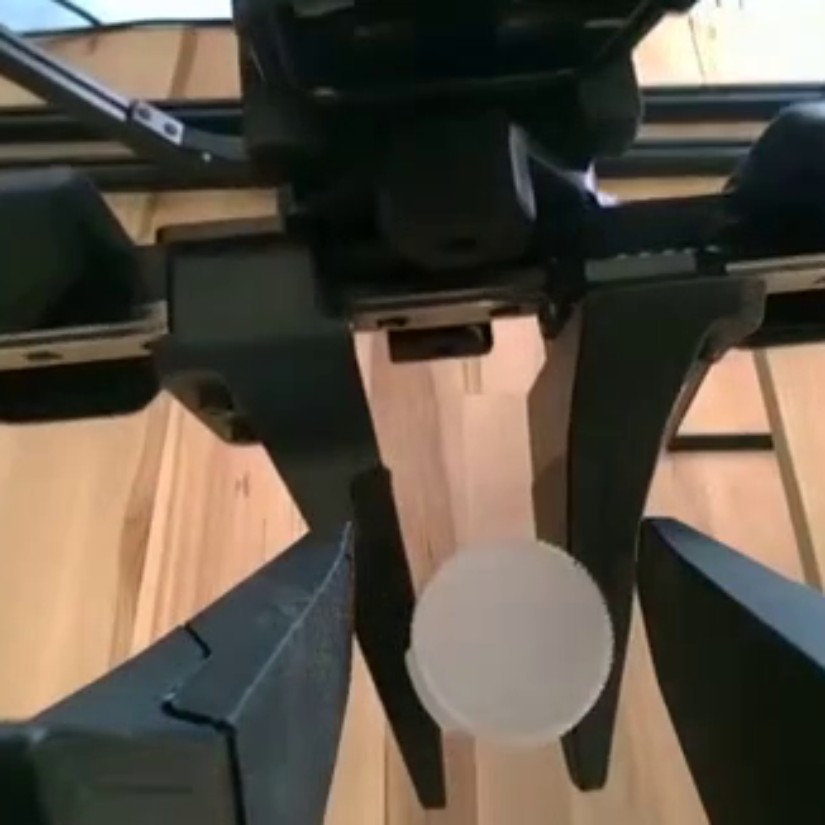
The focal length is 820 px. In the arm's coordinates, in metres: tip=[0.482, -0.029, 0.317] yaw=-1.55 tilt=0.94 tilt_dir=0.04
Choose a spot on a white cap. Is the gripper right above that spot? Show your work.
White cap: pixel (504, 638)
Spot straight below the gripper: (510, 549)
Error right in the image ≈ -0.001 m
Error up in the image ≈ -0.012 m
Image right, in the arm's axes = (cos(yaw), sin(yaw)) = (cos(-1.55), sin(-1.55)) = (0.021, -1.000)
Image up, in the arm's axes = (-sin(yaw), cos(yaw)) = (1.000, 0.021)
Move = error right × image right + error up × image up = -0.001 × (0.021, -1.000) + (-0.012) × (1.000, 0.021) = (-0.012, 0.001) m
Goal = tip + move = (0.482, -0.029) + (-0.012, 0.001) = (0.470, -0.028) m
Length of the move = √((-0.012)² + 0.001²) = 0.012 m
Lined up (within 0.02 m)? 0.012 < 0.02, so yes
